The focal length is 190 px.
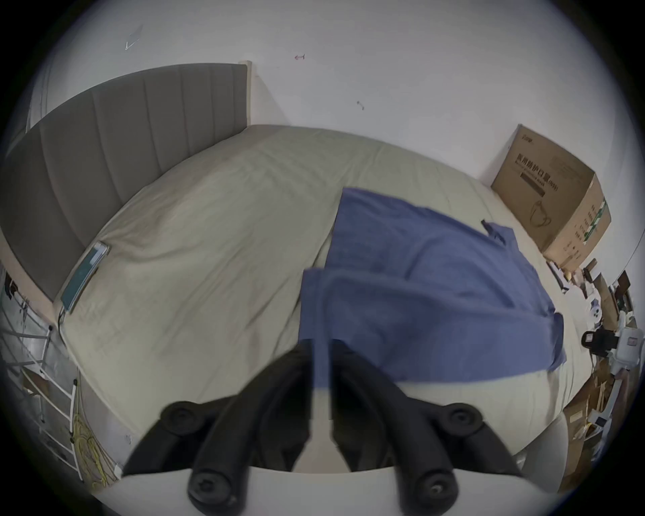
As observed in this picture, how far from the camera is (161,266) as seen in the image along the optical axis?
217mm

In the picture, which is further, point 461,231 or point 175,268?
point 461,231

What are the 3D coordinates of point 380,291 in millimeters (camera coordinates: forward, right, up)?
(236, 74, -41)

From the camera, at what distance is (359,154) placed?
60.5 cm

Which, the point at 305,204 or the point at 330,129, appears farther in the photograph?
the point at 330,129

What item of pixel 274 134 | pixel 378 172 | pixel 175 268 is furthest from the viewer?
pixel 274 134

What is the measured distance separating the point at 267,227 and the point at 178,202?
0.747ft

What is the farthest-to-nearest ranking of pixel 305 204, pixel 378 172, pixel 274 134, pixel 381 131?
1. pixel 381 131
2. pixel 274 134
3. pixel 378 172
4. pixel 305 204

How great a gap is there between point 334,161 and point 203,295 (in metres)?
0.49

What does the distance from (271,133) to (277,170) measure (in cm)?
43.4

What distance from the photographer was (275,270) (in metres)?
0.24

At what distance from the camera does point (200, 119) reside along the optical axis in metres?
0.48

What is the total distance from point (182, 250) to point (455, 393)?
424mm

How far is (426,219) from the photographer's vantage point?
358 mm

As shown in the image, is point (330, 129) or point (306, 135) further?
point (330, 129)

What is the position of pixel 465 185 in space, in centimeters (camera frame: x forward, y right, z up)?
(64.9, 63.0, 32.2)

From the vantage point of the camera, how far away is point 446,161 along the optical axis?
83.1 centimetres

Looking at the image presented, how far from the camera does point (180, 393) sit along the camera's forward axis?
125 millimetres

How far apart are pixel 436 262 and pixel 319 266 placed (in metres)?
0.20

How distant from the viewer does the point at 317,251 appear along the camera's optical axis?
0.28m

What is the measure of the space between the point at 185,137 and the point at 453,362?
873 millimetres

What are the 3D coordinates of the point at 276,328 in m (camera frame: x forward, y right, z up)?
(0.193, -0.050, -0.075)

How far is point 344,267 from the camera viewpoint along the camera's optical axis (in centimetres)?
25.6
